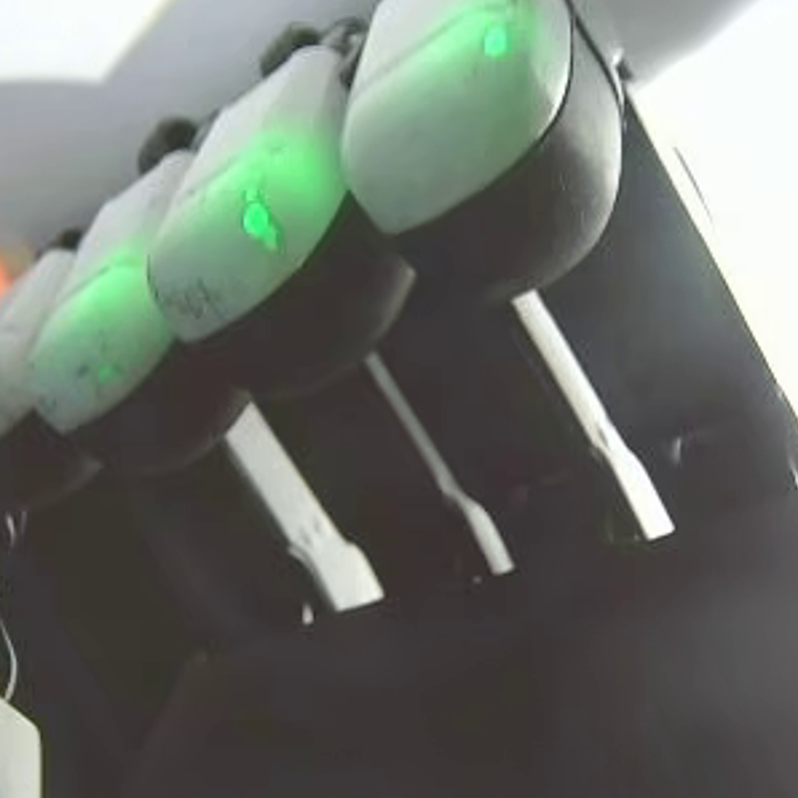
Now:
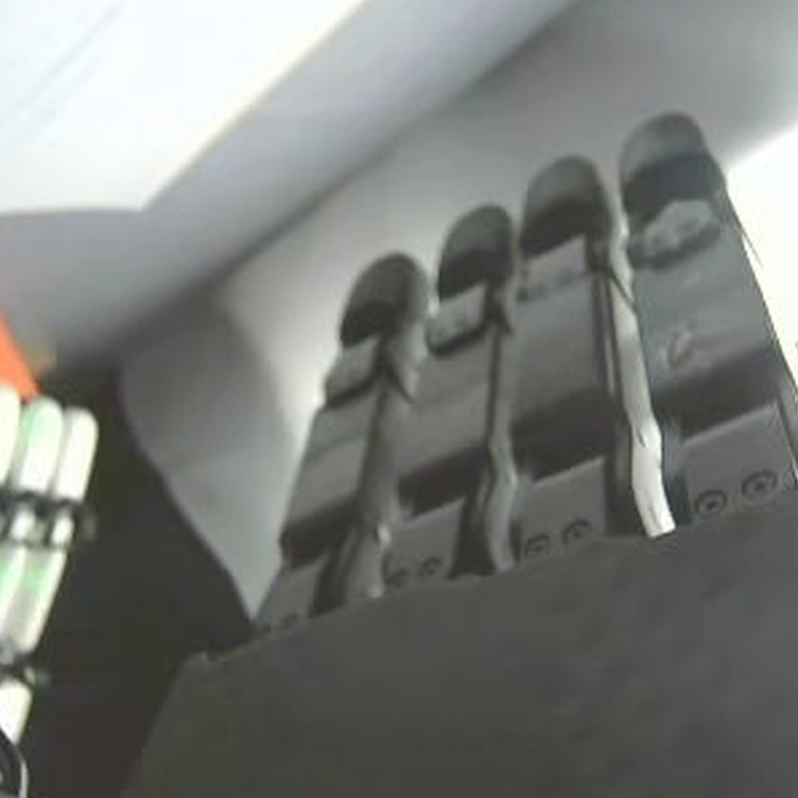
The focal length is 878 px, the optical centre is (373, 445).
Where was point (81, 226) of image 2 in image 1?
[41, 103]
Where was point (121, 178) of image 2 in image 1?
[72, 43]
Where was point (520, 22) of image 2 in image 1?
out of view
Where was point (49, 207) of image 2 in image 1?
[0, 78]
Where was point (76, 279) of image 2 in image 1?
[47, 170]
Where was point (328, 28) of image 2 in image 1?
out of view
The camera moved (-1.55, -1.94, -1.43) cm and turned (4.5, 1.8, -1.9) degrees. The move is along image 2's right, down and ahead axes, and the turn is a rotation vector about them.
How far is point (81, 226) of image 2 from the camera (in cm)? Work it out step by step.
Match in image 1: (41, 103)
Lens distortion: small
Without the rotation = (41, 103) rotated by (-4.5, -1.8, 1.9) degrees = (29, 166)
Disparity in y = 166 - 226 = -60 px
Pixels from centre = 166 - 445 = -279 px
Depth = (focal length · move down - pixels from centre · move ahead) / disparity = (878 · (-1.94) - (-279) · (-1.43)) / (-60) = (-1703.32 - 398.97) / (-60) = -2102.29 / (-60) = 35.0 cm
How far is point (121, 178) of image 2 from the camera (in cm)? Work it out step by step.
Match in image 1: (72, 43)
Lens distortion: small
Without the rotation = (72, 43) rotated by (-4.5, -1.8, 1.9) degrees = (63, 110)
Disparity in y = 110 - 178 = -68 px
Pixels from centre = 110 - 445 = -335 px
Depth = (focal length · move down - pixels from centre · move ahead) / disparity = (878 · (-1.94) - (-335) · (-1.43)) / (-68) = (-1703.32 - 479.05) / (-68) = -2182.37 / (-68) = 32.1 cm
